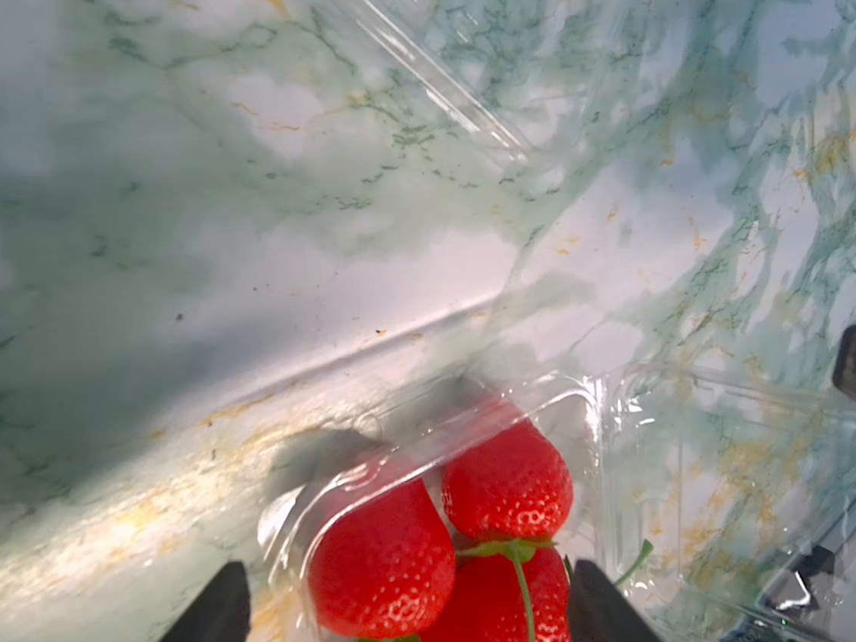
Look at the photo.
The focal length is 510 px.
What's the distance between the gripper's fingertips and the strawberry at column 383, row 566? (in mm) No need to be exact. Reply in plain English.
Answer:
Right now, the strawberry at column 383, row 566 is 42 mm from the gripper tips.
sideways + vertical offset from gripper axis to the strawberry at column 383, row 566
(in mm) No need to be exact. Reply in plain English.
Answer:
To line the gripper up with the strawberry at column 383, row 566 in its own frame, it should move 4 mm to the left and 31 mm down.
